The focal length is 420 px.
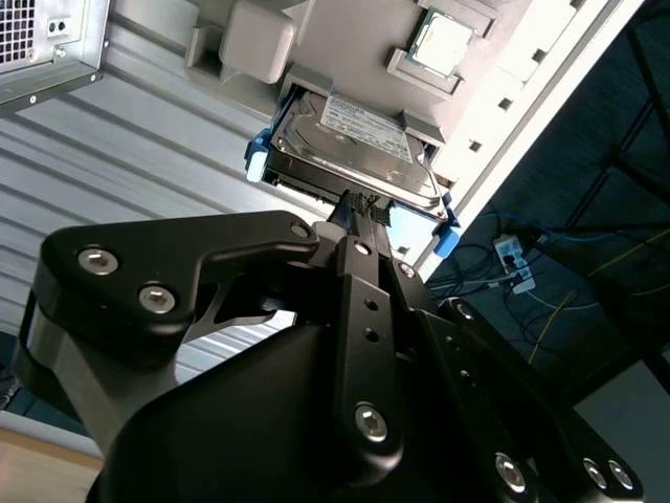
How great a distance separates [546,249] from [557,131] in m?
0.37

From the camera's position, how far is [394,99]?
323 millimetres

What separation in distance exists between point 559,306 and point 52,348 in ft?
5.13

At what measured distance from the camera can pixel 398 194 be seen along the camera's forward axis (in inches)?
8.38

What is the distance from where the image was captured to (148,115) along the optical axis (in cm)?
35.0

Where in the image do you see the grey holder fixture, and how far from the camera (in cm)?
[344, 41], 30.4 cm

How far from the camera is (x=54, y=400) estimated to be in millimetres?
81

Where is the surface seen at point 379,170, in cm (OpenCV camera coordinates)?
(2.4, -4.2, 21.9)

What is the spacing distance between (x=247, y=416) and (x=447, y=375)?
4.0cm

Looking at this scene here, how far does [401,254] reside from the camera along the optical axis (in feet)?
1.35

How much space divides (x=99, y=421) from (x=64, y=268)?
25 millimetres

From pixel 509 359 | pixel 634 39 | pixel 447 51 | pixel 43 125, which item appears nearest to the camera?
pixel 509 359

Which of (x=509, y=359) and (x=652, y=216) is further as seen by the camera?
(x=652, y=216)

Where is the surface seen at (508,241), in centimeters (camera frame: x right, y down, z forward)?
(53.6, -2.6, 126.7)

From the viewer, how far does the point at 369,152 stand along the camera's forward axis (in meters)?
0.23

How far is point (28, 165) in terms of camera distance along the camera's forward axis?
381 millimetres

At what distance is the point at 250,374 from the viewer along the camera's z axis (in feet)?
0.23

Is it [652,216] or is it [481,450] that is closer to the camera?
[481,450]
